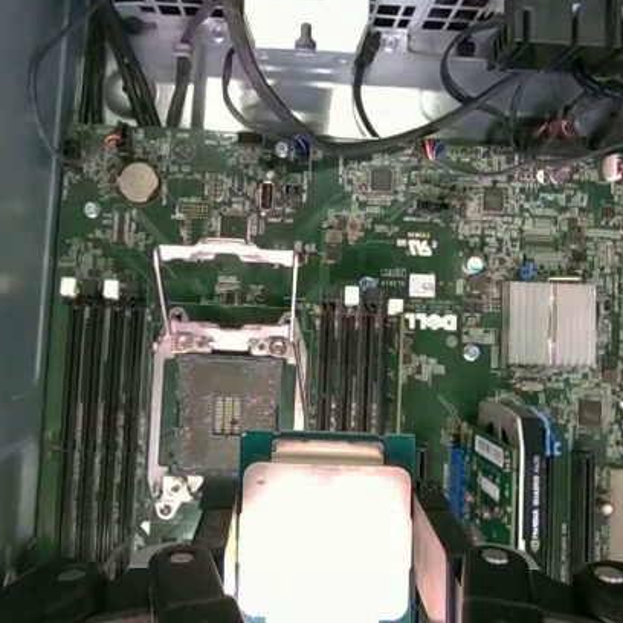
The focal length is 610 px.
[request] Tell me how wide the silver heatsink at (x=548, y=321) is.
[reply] roughly 4.5 cm
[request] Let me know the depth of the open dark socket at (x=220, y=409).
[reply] Looks like 29.7 cm.
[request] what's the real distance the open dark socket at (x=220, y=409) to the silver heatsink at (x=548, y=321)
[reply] Somewhere around 16.7 cm.
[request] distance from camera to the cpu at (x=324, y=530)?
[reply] I'd estimate 14.8 cm.
